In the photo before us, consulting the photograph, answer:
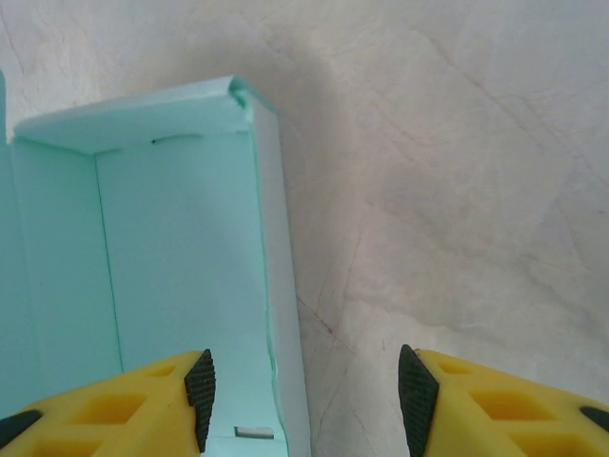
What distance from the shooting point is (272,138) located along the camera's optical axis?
0.15 meters

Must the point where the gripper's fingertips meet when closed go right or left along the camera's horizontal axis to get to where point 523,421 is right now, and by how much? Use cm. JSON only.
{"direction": "right", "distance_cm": 3.4}

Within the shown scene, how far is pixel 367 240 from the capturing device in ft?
0.52

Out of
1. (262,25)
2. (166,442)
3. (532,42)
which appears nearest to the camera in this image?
(166,442)

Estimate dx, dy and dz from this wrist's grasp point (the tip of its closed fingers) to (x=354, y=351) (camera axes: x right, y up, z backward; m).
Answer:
(0.022, -0.018, -0.070)

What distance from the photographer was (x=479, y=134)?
0.14 meters

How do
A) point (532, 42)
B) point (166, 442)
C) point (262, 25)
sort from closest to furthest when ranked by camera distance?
point (166, 442) → point (532, 42) → point (262, 25)

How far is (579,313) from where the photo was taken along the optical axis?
13.8 centimetres

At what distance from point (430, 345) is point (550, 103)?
4.05 inches

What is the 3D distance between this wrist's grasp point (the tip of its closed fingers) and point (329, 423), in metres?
0.09

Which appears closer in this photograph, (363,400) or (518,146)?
(518,146)

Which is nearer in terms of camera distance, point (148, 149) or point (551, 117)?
point (551, 117)

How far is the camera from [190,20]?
171 millimetres

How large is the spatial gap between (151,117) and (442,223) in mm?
122

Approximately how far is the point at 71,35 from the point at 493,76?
0.658ft

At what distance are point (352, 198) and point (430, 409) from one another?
9.9 cm

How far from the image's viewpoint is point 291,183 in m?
0.16

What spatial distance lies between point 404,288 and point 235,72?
120mm

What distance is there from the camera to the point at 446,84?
5.68 inches

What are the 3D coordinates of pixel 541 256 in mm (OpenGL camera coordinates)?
(91, -10, -140)

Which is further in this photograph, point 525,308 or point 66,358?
point 66,358

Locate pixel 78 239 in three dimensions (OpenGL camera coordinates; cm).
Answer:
(-10.6, -0.5, -17.7)

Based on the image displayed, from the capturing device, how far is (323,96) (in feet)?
0.52

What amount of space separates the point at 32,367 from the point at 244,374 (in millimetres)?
88

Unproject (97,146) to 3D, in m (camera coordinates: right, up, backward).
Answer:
(-0.096, 0.040, -0.176)

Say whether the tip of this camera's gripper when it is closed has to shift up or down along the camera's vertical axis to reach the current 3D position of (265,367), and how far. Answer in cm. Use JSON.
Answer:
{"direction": "down", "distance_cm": 2.9}

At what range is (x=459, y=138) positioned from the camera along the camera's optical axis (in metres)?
0.14
